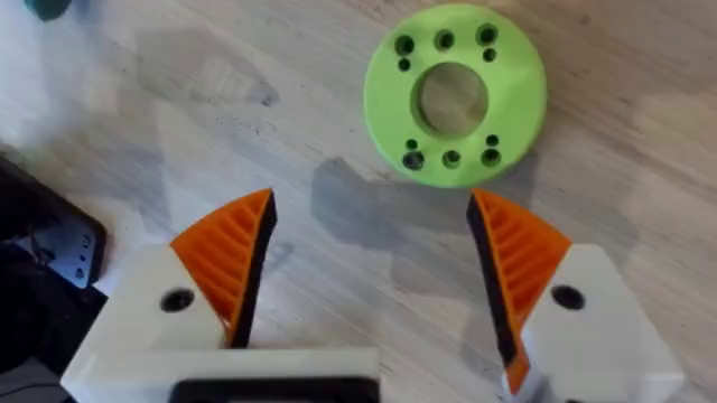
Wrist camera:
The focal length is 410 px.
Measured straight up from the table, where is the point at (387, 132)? About 22 millimetres.
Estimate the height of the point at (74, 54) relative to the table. About 0 millimetres.
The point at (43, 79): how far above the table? About 0 millimetres.
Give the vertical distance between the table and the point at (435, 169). About 21 millimetres.
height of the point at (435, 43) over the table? About 18 millimetres.
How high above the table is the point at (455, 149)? About 21 millimetres.
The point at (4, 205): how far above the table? About 32 millimetres.
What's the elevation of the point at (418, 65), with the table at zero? About 20 millimetres.
